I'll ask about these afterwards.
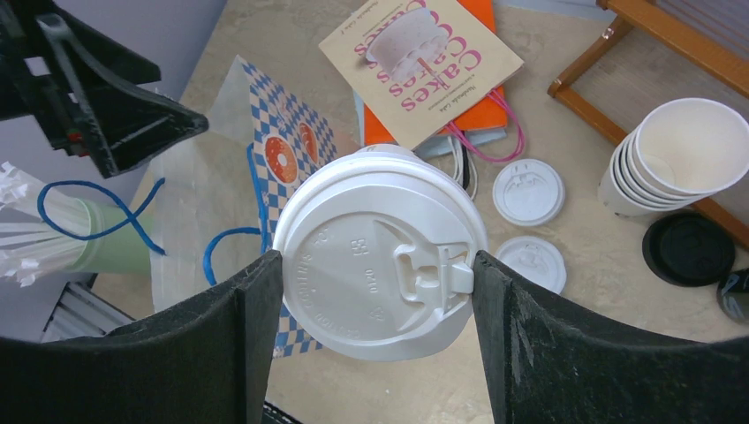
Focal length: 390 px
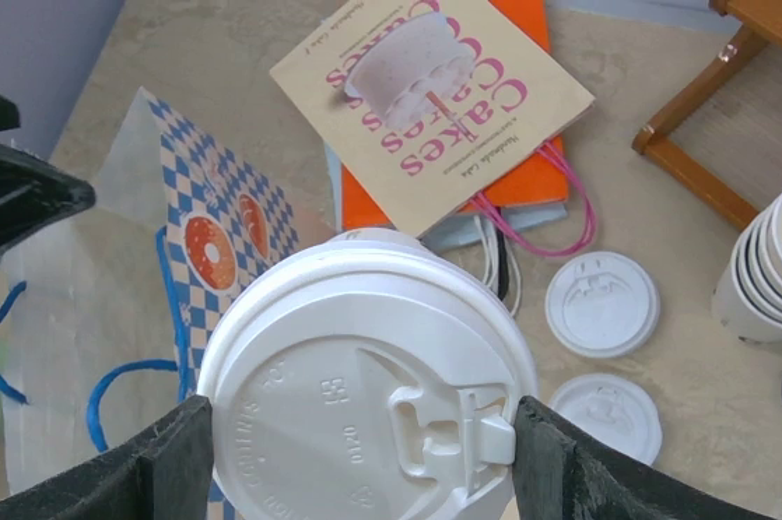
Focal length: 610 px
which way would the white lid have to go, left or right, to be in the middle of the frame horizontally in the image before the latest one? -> left
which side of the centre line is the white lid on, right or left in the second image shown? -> right
